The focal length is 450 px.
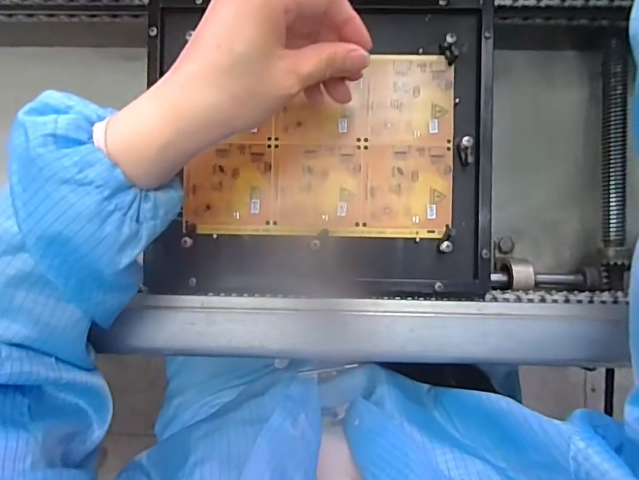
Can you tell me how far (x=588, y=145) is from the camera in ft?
1.488

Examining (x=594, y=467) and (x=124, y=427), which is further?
(x=124, y=427)

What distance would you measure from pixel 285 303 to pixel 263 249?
0.154 ft

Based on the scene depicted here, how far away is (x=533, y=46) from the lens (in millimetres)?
507

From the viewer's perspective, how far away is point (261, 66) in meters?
0.234

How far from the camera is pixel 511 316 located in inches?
13.46

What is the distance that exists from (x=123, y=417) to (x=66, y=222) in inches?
40.32

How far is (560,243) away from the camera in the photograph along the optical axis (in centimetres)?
45.6

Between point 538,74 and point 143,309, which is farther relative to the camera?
point 538,74

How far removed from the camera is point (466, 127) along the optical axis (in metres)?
0.351

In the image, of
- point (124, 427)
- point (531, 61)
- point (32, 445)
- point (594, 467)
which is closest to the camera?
point (594, 467)

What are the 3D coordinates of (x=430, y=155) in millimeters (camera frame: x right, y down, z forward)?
(88, -67, 353)

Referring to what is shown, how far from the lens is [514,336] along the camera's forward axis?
34.1cm

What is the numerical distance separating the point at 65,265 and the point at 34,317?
1.49 inches

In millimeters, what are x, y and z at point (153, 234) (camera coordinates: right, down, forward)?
(-94, -3, 252)

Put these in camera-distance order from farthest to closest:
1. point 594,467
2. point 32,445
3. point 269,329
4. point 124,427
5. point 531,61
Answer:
point 124,427 > point 531,61 > point 269,329 > point 32,445 > point 594,467

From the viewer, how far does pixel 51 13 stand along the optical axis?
1.297ft

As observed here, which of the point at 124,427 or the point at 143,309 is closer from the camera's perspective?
the point at 143,309

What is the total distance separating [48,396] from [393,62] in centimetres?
34.4

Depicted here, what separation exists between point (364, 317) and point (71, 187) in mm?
219

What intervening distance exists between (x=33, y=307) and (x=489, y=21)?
0.368 m

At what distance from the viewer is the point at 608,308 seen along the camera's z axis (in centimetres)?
34.4

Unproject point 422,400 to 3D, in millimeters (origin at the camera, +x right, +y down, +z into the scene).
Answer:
(84, 132, 366)
